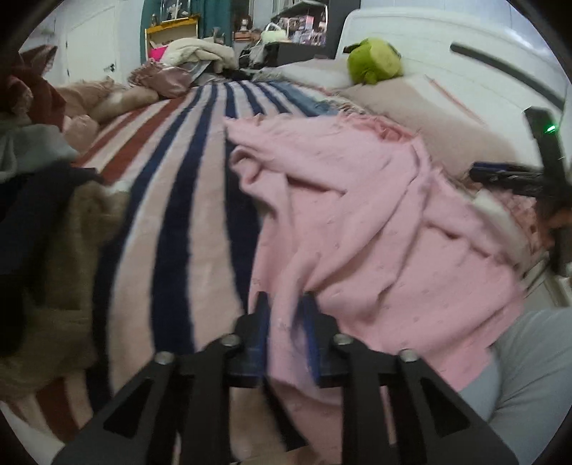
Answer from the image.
quick q: the point at [233, 75] under 80 centimetres from the cam? Write 1 for yes and 0 for no.
0
which is deeper the point at [370, 351] or the point at [264, 112]
The point at [264, 112].
closer to camera: the point at [190, 71] or the point at [310, 95]?
The point at [310, 95].
Distance between the point at [291, 189] and the point at [190, 71] please
No need to be exact. Say it as you would aloud.
One hundred seventy-nine centimetres.
From this vantage point, how far off is the point at [242, 114]? No need to be exact. Say it as you would aloud.
Fifty centimetres.
Estimate the distance between the camera and the point at [291, 189]. No need to be exact. Say it as you would aloud.
Twenty-four centimetres.
Work out how far the point at [264, 112] is from the point at [233, 75]. No need to be exact. Say it as you would aloud.
One hundred fifty-six centimetres.
